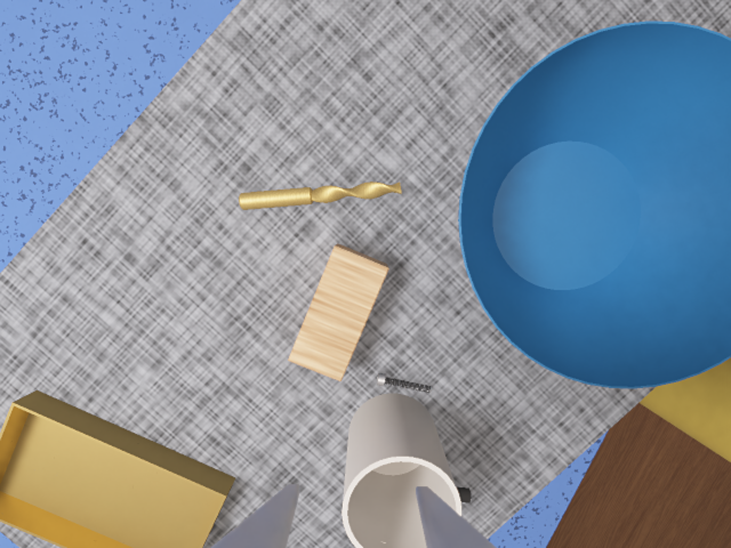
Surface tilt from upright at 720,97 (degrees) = 24 degrees
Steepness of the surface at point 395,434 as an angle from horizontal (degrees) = 90 degrees
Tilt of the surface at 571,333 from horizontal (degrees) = 60 degrees
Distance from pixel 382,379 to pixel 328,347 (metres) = 0.057 metres
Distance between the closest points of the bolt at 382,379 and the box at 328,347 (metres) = 0.027 metres
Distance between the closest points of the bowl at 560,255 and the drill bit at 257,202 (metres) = 0.053 metres
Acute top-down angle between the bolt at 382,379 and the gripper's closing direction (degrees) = 11 degrees
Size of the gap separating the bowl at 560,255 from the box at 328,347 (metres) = 0.053 metres
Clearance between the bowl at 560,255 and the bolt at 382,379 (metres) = 0.089 metres
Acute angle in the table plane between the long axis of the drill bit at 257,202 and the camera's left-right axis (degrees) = 5 degrees
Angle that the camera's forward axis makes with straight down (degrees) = 7 degrees
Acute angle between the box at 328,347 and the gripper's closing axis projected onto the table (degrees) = 69 degrees
